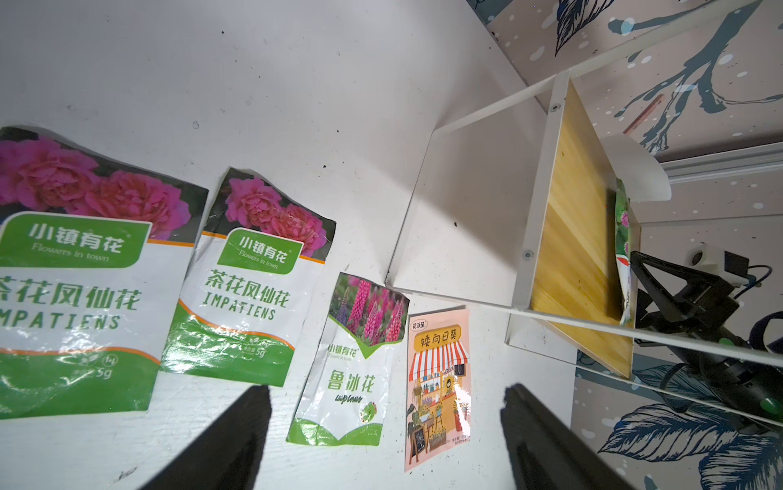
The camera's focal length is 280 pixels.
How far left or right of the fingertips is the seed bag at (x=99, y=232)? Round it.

Looks like 7 in to the left.

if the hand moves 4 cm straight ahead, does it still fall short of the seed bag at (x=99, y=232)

yes

